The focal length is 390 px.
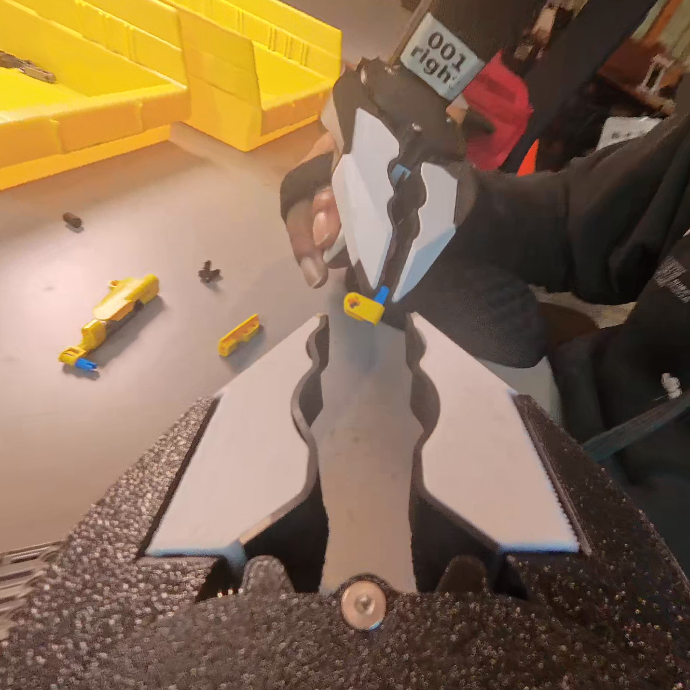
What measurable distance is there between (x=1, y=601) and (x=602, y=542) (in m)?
0.138

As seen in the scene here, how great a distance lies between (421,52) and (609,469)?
264 mm

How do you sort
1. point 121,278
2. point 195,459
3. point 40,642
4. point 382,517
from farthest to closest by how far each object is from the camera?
point 121,278
point 382,517
point 195,459
point 40,642

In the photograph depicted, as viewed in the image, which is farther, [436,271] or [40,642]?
[436,271]

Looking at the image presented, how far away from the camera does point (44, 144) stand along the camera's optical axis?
0.923 ft

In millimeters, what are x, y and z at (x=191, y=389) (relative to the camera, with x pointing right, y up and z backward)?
(-82, -25, -221)

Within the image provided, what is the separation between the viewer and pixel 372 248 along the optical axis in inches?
6.07

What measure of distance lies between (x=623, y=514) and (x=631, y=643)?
0.071ft

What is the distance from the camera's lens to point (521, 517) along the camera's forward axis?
64mm

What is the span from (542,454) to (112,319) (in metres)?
0.226

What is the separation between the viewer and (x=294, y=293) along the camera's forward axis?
300mm

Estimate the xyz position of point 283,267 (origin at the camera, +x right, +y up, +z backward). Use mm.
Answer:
(-46, 61, -319)

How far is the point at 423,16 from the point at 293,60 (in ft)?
1.304

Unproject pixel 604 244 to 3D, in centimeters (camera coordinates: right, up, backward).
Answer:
(24.7, 9.4, -34.9)

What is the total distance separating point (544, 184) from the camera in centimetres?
37.8

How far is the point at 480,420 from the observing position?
0.085 metres

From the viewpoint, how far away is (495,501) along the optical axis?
0.067 meters

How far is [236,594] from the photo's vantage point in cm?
6.5

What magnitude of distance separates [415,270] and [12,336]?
210 millimetres

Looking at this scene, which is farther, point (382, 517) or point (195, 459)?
point (382, 517)

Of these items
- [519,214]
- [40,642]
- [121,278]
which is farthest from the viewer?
[519,214]

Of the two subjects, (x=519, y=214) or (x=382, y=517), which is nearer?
(x=382, y=517)

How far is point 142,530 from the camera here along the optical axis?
67 millimetres
